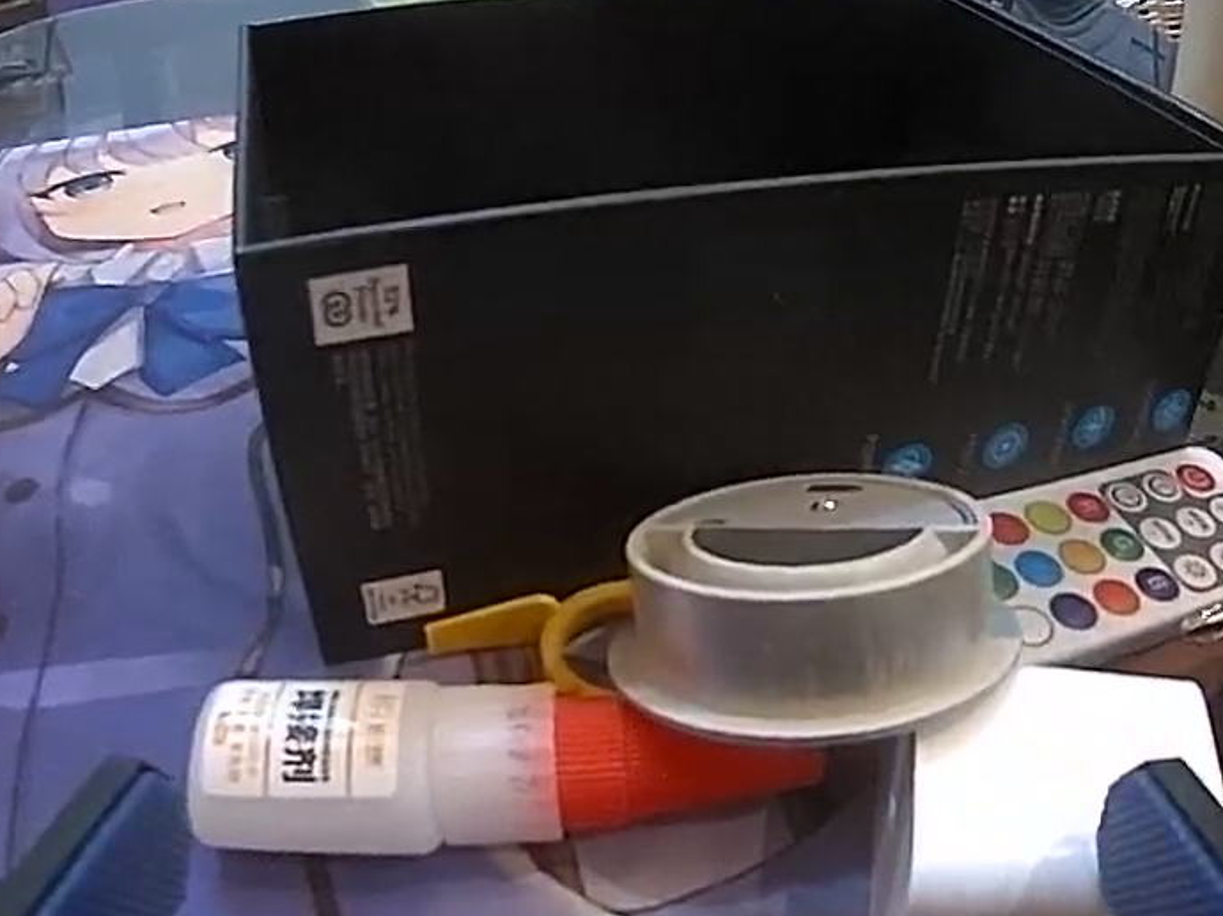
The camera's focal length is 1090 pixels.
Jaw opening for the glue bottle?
2.1 cm.

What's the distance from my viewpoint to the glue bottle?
13.3 cm.

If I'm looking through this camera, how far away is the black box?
14.0 cm.

